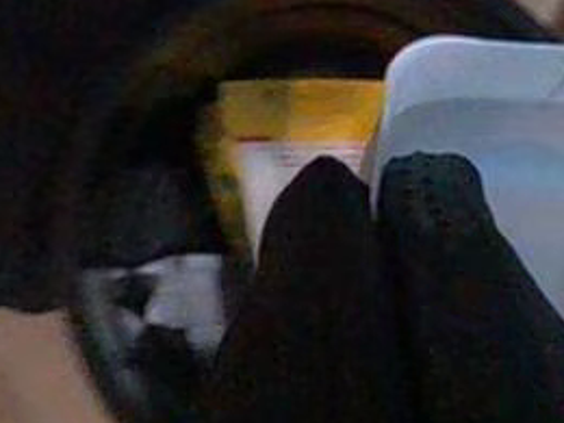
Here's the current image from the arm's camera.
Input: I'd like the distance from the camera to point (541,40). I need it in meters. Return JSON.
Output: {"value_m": 0.39}
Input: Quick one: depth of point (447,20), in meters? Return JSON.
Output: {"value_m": 0.41}
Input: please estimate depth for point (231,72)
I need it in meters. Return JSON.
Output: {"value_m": 0.45}
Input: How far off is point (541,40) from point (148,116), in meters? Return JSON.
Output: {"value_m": 0.18}
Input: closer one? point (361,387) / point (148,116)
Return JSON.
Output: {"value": "point (361,387)"}
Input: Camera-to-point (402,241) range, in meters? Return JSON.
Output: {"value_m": 0.08}
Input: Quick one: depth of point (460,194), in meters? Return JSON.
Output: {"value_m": 0.09}
